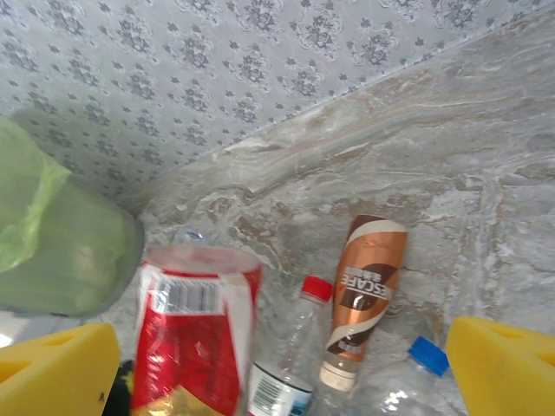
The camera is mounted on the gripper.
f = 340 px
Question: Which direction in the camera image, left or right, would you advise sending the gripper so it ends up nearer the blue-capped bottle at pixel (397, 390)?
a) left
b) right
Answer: b) right

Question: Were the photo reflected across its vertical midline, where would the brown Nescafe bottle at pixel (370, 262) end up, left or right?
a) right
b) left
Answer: b) left

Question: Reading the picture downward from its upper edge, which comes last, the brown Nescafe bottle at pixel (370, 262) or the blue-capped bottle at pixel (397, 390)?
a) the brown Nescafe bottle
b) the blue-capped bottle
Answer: b) the blue-capped bottle

